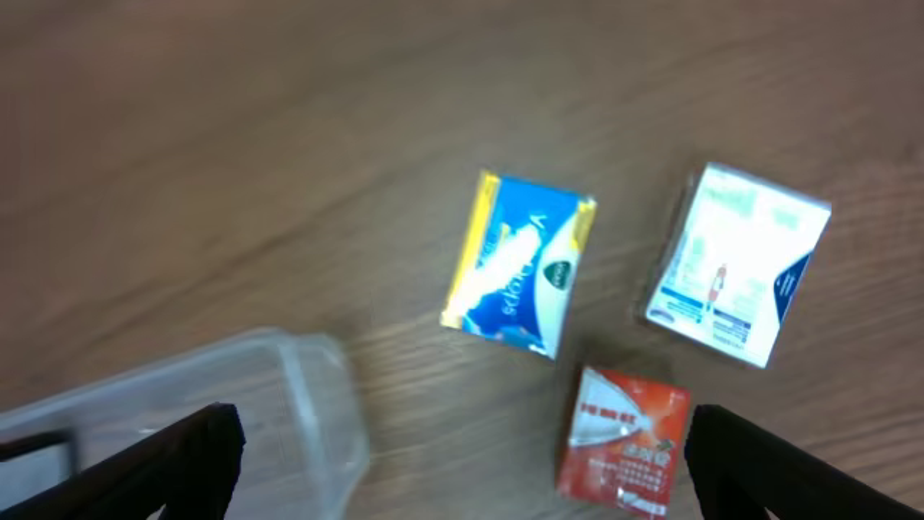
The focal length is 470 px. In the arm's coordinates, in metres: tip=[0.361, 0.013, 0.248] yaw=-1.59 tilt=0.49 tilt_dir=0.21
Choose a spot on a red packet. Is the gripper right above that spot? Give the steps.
Red packet: at (630, 409)
Going straight down, the gripper lands at: (498, 325)
Gap right in the image ≈ 0.087 m
Gap up in the image ≈ -0.053 m
Image right, in the arm's axes = (cos(yaw), sin(yaw)) = (cos(-1.59), sin(-1.59)) = (-0.019, -1.000)
Image up, in the arm's axes = (-sin(yaw), cos(yaw)) = (1.000, -0.019)
Move = gap right × image right + gap up × image up = 0.087 × (-0.019, -1.000) + (-0.053) × (1.000, -0.019) = (-0.055, -0.086) m
Goal = tip + move = (0.361, 0.013) + (-0.055, -0.086) = (0.306, -0.073) m
Length of the move = √((-0.055)² + (-0.086)²) = 0.102 m
Lined up (within 0.02 m)? 0.102 ≥ 0.02, so no
